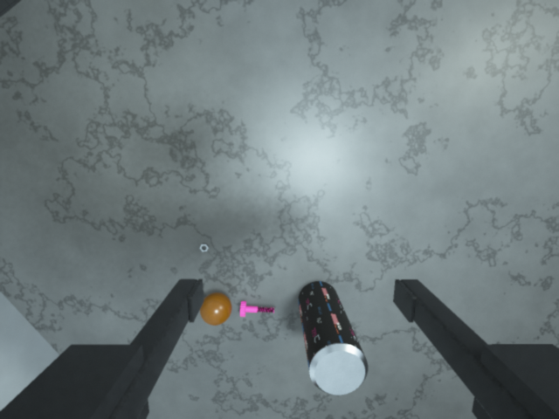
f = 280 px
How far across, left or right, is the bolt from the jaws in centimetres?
4.1 cm to the left.
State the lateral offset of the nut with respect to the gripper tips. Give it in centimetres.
10.3 cm to the left.
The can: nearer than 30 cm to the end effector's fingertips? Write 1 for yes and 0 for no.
1
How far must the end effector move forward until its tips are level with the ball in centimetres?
19.1 cm.
